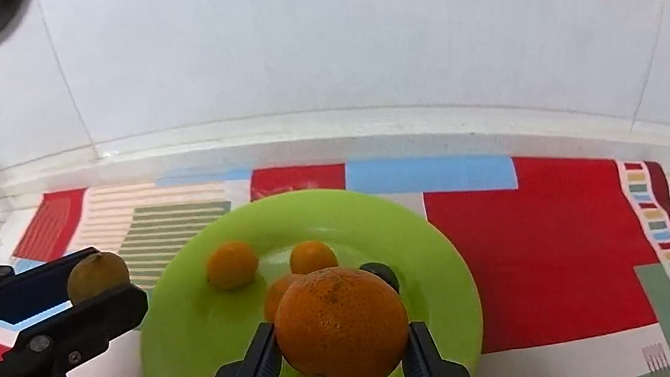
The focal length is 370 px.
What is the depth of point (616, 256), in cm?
24.6
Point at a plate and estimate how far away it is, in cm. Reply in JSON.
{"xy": [196, 327], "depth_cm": 22.8}
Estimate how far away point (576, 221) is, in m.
0.274
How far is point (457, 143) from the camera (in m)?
0.314
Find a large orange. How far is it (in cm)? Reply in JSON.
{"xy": [341, 322], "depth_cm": 9.9}
